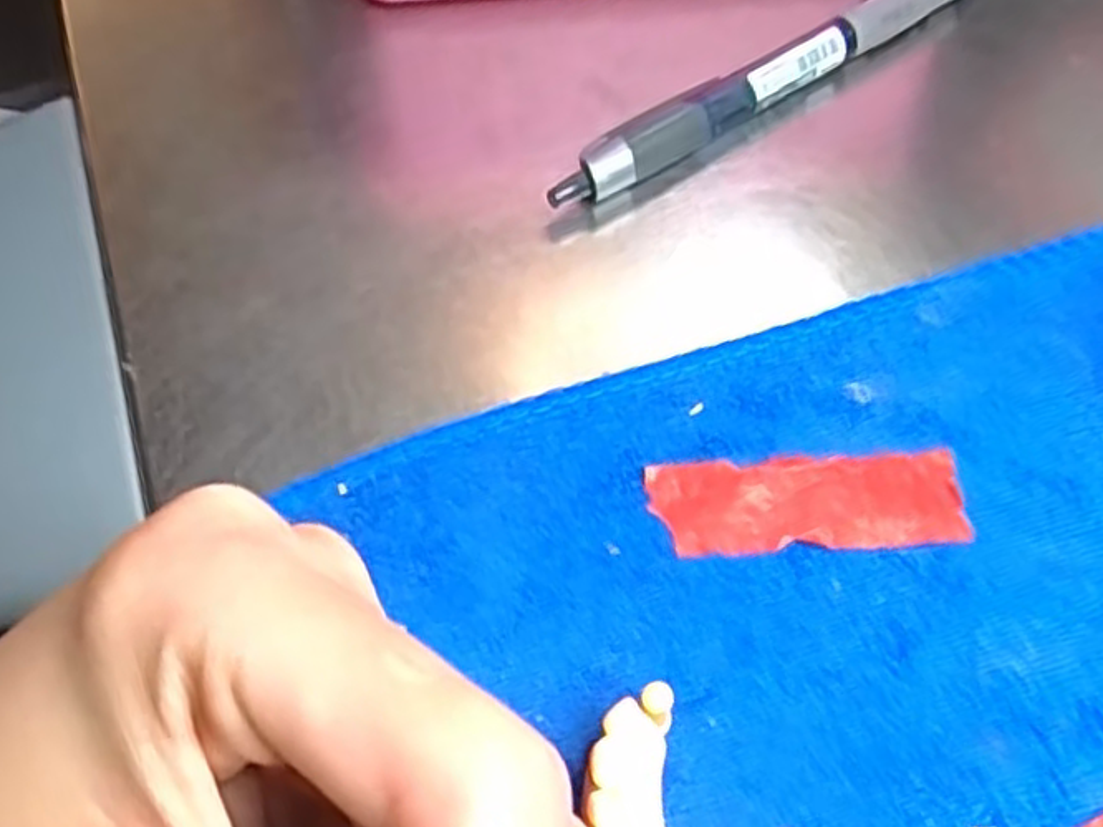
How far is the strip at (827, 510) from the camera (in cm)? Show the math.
Endpoints: (650, 512), (962, 496)
Real size ≈ 5.9 cm
Apparent size = √((962 - 650)² + (512 - 496)²) = 312 px
Focal length ≈ 1030 px
Distance = focal length · real size / apparent size = 1030 · 5.9 / 312 = 19.5 cm
